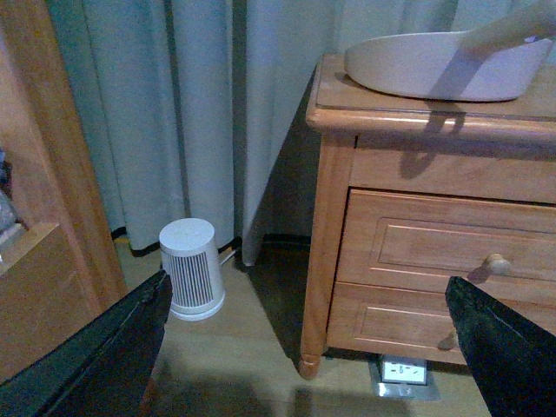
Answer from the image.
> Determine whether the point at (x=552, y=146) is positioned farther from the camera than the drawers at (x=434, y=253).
no
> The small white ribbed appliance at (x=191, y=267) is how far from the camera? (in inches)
27.5 inches
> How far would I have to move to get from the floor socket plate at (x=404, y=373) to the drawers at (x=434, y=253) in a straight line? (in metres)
0.315 metres
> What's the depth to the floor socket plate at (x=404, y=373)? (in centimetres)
61.9 centimetres
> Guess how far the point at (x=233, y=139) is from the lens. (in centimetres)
74.0 centimetres
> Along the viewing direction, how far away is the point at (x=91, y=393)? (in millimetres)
64 millimetres
